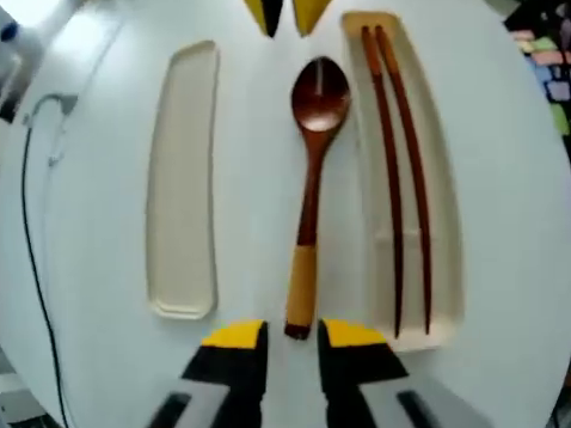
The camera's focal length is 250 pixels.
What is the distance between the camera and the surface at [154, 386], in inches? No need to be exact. It's roughly 6 in from the lens.
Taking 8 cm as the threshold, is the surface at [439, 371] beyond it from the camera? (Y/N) Y
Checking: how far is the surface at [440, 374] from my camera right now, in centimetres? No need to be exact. That's 11 cm.
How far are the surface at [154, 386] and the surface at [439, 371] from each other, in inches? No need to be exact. Looks like 8 in.
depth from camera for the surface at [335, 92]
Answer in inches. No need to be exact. Approximately 6 in.
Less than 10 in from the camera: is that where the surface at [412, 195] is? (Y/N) Y
